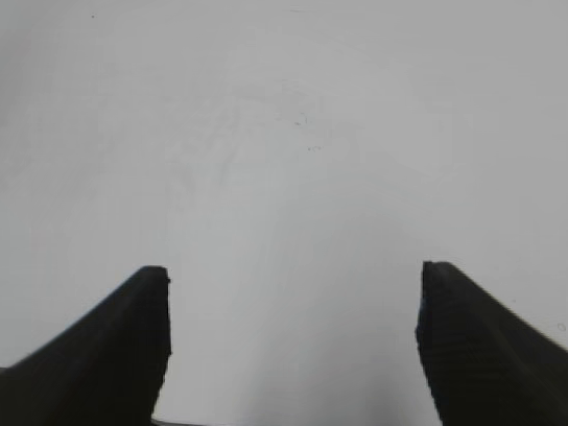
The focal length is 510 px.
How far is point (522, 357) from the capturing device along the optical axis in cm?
7.9

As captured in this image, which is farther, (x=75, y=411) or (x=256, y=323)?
(x=256, y=323)

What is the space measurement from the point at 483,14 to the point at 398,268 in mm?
318

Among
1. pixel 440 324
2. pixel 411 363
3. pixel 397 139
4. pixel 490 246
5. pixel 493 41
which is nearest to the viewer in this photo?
pixel 440 324

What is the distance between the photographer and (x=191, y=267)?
0.358 m

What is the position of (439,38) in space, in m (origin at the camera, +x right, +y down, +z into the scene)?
(0.153, -0.172, 0.497)

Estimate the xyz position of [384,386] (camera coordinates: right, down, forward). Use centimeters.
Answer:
(6.2, 10.6, 31.7)

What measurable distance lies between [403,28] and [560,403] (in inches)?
19.30

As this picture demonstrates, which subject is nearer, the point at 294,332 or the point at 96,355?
the point at 96,355

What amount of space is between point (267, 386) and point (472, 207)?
203 millimetres

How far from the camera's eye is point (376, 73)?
467 millimetres

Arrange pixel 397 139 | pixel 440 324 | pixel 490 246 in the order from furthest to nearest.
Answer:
pixel 397 139 > pixel 490 246 > pixel 440 324

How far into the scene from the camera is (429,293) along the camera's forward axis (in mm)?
112

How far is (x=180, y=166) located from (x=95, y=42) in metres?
0.171

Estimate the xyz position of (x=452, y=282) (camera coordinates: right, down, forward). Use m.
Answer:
(0.035, 0.014, 0.105)

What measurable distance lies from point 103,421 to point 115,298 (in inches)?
0.92

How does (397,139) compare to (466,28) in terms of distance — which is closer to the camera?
(397,139)

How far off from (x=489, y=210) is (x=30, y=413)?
37.3 centimetres

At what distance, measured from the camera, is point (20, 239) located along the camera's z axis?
1.206 ft

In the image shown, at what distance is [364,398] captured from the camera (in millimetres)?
313

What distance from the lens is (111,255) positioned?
14.26 inches

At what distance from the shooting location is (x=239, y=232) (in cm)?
37.4

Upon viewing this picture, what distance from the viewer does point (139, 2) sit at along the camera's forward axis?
514 millimetres
